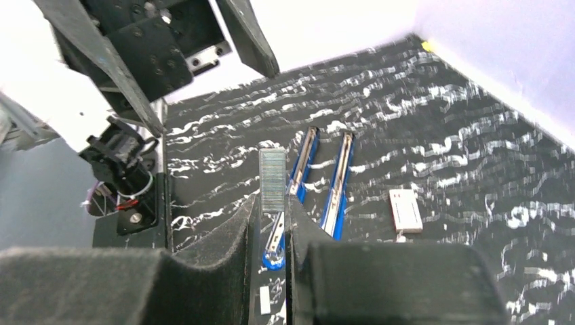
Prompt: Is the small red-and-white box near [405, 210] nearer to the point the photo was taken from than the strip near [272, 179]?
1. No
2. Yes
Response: 1. No

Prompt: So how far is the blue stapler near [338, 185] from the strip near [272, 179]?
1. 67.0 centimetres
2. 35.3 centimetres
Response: 2. 35.3 centimetres

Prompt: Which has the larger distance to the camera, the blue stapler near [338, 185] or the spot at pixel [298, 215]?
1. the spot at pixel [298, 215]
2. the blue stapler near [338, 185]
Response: 2. the blue stapler near [338, 185]

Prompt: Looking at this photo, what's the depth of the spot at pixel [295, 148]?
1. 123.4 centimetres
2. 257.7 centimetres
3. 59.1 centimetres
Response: 3. 59.1 centimetres

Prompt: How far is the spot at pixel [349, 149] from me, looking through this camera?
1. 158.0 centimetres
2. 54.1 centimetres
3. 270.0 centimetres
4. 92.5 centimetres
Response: 2. 54.1 centimetres

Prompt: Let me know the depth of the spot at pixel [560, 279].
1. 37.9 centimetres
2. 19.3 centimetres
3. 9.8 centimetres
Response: 1. 37.9 centimetres

